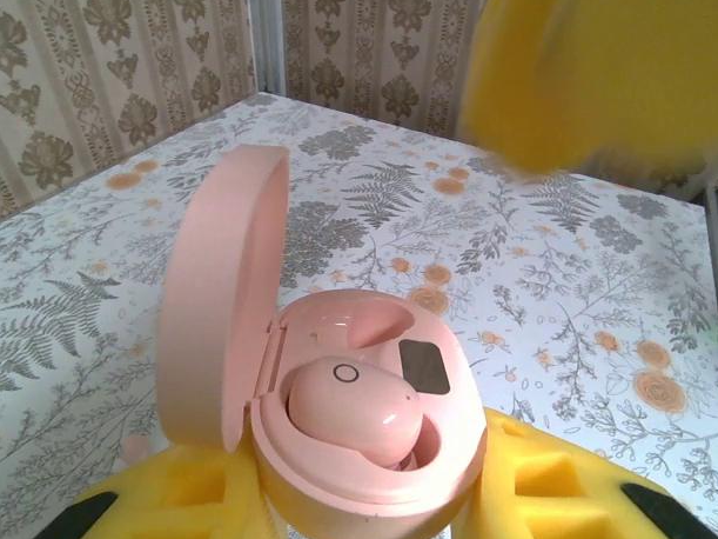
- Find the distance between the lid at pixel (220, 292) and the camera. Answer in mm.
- Approximately 49 mm.
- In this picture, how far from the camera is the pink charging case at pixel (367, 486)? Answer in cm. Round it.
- The camera is 6 cm from the pink charging case at pixel (367, 486).
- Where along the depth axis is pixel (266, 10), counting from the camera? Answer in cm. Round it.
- The camera is 77 cm from pixel (266, 10).
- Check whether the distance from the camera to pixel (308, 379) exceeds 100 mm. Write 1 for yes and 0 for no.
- 0
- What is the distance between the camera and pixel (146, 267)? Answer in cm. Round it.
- I'd say 45 cm.
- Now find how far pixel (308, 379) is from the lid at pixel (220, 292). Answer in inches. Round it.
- ~1 in
